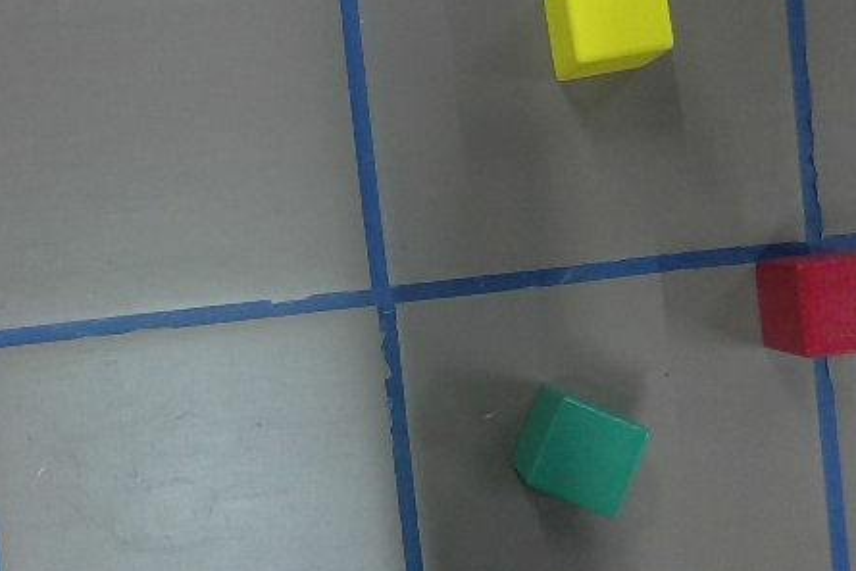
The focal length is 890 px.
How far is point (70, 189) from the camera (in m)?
0.498
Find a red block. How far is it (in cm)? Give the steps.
Pixel: (826, 304)
Edge pixels: (823, 254), (832, 355)
Apparent size = √((832 - 823)² + (355 - 254)²) = 101 px
Physical size ≈ 5.1 cm
Depth = focal length × physical size / apparent size = 890 × 5.1 / 101 = 44.9 cm
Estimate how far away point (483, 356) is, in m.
0.500
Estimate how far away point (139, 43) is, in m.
0.494
